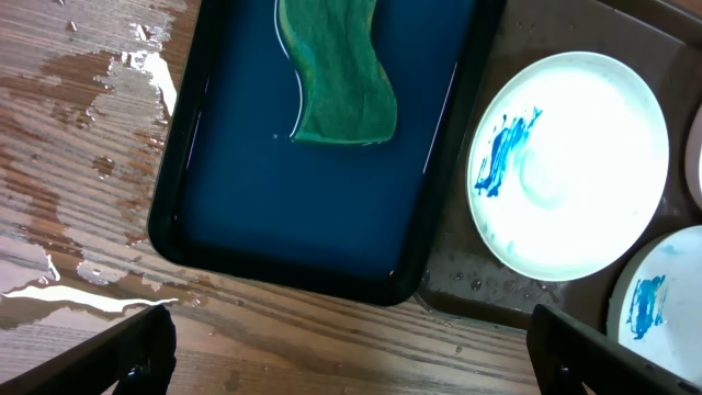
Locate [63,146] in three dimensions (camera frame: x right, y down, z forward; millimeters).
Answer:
(-195, -35, 238)

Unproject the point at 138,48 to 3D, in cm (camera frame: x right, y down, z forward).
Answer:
(-14.3, -10.1, 23.7)

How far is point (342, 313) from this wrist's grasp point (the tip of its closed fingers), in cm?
20.7

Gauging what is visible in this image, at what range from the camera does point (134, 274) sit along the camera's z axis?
0.850ft

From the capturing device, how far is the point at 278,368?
0.291 metres

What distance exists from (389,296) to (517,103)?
0.183 m

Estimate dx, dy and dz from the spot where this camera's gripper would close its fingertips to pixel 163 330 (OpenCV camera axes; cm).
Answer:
(-4.8, 0.1, -0.3)

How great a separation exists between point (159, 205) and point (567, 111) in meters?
0.323

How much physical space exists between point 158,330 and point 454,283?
0.849 feet

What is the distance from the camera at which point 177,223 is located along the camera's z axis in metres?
0.254

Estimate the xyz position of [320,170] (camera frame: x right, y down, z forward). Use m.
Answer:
(-0.023, -0.021, 0.268)

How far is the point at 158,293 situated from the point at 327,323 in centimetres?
13.1

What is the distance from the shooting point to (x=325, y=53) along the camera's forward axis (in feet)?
0.753

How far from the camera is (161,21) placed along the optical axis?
238 mm

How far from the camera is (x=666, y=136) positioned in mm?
292

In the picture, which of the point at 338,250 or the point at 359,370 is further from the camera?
the point at 359,370

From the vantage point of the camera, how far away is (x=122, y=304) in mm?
261

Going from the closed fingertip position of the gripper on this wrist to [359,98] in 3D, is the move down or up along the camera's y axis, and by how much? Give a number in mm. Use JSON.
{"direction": "up", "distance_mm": 101}

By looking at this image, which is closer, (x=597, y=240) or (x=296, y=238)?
(x=296, y=238)

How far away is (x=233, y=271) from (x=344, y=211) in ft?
0.301

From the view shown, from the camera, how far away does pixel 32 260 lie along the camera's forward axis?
9.67 inches

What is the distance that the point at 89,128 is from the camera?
23.9 cm

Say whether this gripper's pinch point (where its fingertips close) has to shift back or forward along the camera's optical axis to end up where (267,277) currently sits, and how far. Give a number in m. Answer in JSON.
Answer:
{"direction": "forward", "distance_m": 0.159}

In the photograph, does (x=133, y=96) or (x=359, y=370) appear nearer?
(x=133, y=96)
